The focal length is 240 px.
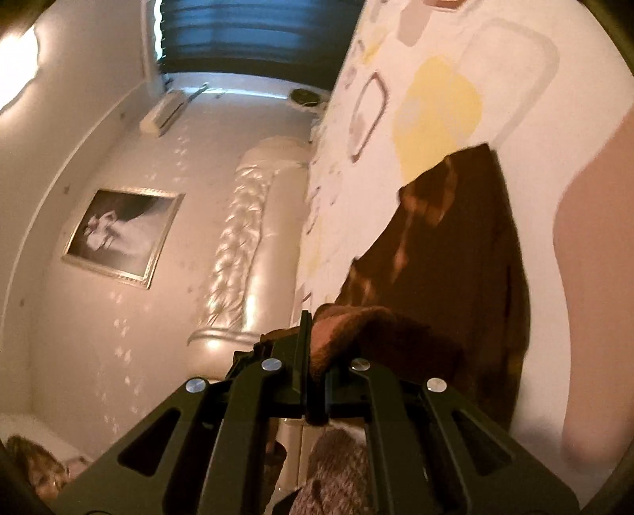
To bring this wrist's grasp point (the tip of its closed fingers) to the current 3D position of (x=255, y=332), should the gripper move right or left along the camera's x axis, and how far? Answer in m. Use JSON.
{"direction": "left", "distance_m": 0.324}

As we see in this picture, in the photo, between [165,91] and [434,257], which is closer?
[434,257]

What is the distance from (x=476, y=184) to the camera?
160 millimetres

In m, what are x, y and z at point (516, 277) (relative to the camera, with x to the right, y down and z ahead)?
(0.131, 0.014, 0.120)

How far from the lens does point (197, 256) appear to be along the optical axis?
1.691m

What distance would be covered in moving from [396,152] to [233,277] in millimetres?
1263

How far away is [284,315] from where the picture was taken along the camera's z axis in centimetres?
128.0

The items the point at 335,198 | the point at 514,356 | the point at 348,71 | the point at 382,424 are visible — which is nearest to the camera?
the point at 382,424

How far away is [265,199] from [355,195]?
3.969 ft

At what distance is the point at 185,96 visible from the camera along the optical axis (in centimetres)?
237.3

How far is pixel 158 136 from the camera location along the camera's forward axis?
2122 mm

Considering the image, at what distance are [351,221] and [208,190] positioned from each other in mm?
1792

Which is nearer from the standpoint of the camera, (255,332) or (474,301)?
(474,301)

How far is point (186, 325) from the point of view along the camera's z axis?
1.480 meters

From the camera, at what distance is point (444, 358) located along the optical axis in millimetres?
153

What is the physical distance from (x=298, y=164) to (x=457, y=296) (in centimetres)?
174.3

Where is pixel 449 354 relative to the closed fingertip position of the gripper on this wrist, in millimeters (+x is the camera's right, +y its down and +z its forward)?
(101, 39, 27)

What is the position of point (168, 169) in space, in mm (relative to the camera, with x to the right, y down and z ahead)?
(-1432, -836, 1951)

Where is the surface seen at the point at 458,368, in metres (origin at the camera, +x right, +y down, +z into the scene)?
(0.109, 0.086, 0.150)

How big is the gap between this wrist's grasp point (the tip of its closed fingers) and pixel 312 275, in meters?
0.819

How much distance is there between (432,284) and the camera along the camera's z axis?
218 mm

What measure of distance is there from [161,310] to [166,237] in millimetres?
590

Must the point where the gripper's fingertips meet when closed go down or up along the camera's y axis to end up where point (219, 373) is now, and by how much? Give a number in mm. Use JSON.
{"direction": "down", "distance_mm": 587}

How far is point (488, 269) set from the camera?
14.7 cm

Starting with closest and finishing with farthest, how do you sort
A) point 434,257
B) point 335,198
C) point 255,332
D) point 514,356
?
1. point 514,356
2. point 434,257
3. point 335,198
4. point 255,332

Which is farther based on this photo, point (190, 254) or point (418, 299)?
point (190, 254)

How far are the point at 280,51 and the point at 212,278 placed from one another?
262.4cm
